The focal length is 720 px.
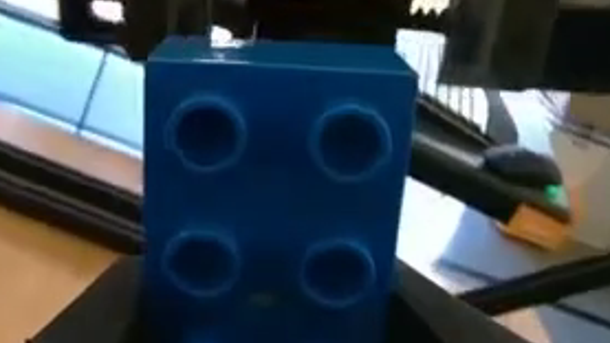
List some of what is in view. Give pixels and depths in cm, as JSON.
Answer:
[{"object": "blue brick", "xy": [276, 291], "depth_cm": 8.9}]

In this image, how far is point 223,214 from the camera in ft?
0.28

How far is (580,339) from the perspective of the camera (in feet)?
9.15

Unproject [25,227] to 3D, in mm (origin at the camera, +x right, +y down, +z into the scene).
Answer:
(-242, 49, 586)

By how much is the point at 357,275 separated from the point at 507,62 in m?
0.16

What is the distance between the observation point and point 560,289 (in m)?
0.64

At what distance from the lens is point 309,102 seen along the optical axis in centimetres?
8.4

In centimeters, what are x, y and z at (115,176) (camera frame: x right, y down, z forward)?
(-18.8, 0.5, 68.5)

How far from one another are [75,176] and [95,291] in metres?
0.59

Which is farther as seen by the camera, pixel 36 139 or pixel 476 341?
pixel 36 139

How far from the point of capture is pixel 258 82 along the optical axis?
0.270 ft

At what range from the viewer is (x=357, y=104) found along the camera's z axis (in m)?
0.08

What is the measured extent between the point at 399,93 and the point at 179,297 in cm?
3.7

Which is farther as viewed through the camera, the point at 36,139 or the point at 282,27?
the point at 36,139

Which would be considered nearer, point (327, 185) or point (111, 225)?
point (327, 185)

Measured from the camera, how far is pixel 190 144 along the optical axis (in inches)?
3.28

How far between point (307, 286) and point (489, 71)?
158 mm

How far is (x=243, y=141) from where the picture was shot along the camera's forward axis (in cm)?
8.3
